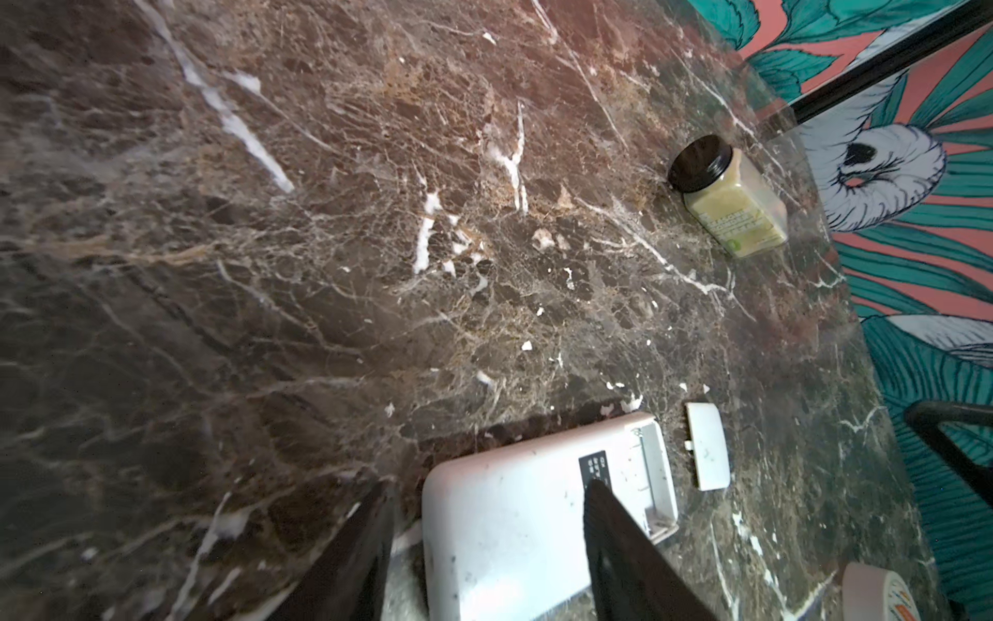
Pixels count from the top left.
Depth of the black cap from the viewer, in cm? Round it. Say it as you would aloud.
Twenty-seven centimetres
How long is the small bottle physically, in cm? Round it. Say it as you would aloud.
Eleven centimetres
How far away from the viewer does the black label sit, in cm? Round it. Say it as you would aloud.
Fifteen centimetres
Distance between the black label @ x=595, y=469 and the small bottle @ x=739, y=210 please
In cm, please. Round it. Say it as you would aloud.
Twenty-four centimetres
